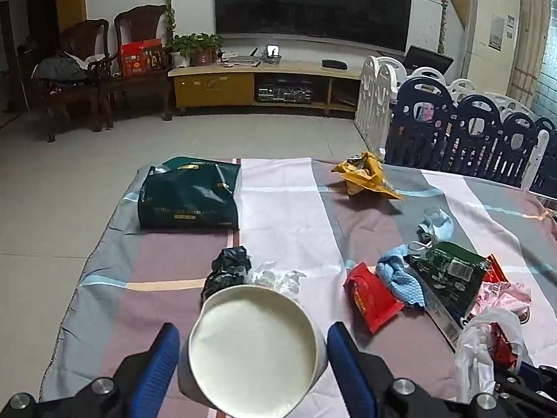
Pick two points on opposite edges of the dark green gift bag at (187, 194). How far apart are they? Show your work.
Real span ~ 10.8 cm
Edge pixels: (187, 230), (189, 157)
Apparent span = sqrt((189 - 187)**2 + (230 - 157)**2) = 73 px
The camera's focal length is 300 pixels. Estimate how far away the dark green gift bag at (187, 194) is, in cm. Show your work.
Depth = focal length * real span / apparent span = 300 * 10.8 / 73 = 44.4 cm
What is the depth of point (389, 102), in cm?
131.1
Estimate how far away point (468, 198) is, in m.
0.533
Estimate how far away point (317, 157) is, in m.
1.676
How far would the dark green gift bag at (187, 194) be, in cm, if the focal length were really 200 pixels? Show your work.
Depth = focal length * real span / apparent span = 200 * 10.8 / 73 = 29.6 cm
